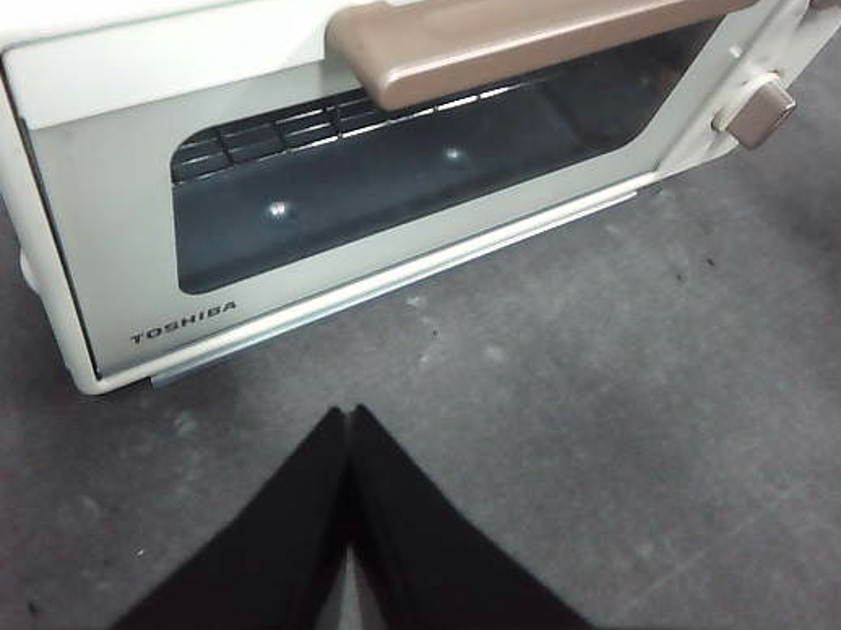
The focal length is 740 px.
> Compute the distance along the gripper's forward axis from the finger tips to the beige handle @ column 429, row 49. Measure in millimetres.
77 millimetres.
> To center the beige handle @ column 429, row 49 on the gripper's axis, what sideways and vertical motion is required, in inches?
Right: 0.7 inches and up: 2.1 inches.
